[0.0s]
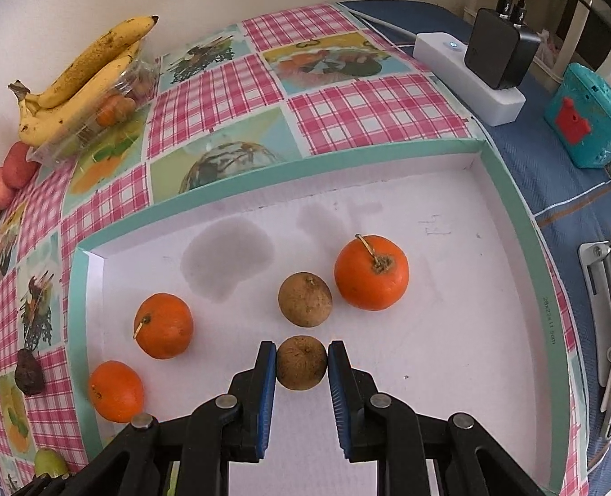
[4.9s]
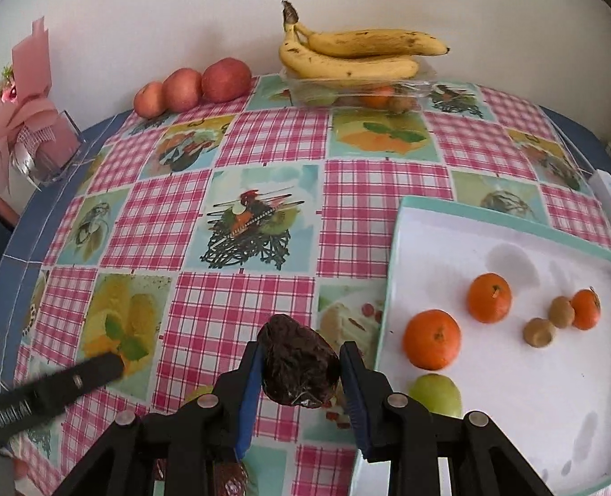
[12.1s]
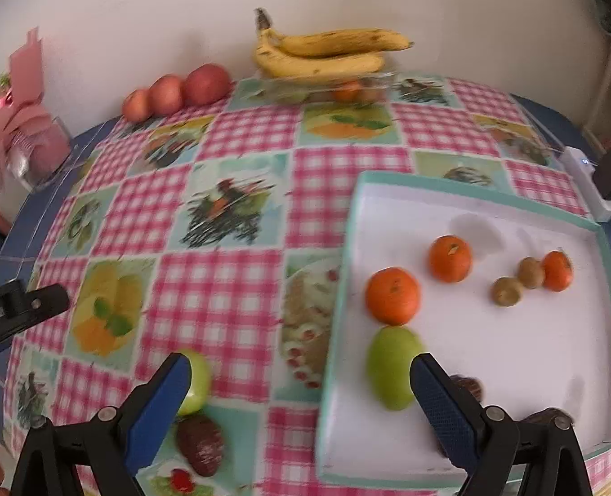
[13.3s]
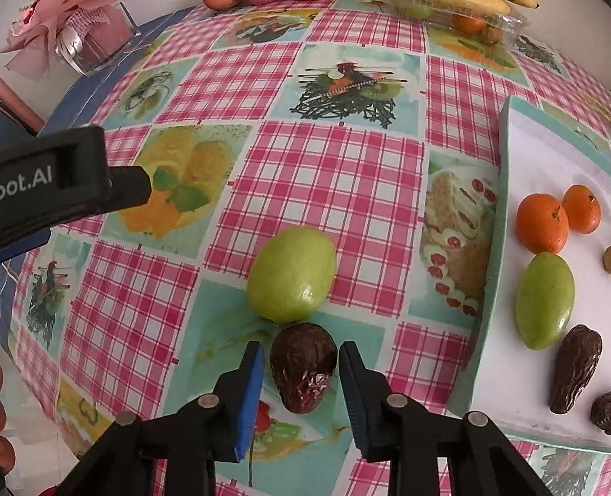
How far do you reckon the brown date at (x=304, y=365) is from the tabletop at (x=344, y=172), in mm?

123 mm.

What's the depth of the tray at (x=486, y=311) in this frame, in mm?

113 mm.

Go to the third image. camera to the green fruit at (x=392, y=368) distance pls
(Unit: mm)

143 mm.

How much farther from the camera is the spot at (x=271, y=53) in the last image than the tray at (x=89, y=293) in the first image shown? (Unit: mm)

80 mm.

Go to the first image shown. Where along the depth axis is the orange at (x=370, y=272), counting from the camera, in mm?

118 mm.

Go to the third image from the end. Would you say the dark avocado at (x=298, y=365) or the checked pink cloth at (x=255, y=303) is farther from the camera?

The checked pink cloth.

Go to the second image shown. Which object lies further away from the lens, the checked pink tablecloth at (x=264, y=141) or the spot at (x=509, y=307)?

The checked pink tablecloth at (x=264, y=141).

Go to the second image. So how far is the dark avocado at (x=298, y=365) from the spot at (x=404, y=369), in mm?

100 mm.

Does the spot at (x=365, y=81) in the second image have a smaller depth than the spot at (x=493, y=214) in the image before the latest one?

No.

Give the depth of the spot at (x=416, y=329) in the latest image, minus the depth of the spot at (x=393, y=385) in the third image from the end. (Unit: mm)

-24 mm.

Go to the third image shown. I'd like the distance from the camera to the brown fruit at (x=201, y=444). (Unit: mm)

133 mm.

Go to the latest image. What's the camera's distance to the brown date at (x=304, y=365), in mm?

111 mm.

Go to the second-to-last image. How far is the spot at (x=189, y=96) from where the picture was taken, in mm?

387 mm.

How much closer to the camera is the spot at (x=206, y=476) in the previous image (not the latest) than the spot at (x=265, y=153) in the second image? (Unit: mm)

161 mm.

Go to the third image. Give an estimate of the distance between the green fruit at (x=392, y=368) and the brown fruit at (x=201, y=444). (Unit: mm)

130 mm.

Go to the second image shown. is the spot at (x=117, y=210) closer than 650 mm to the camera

Yes.

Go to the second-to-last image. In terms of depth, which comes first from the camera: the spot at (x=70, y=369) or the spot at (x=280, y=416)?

The spot at (x=280, y=416).

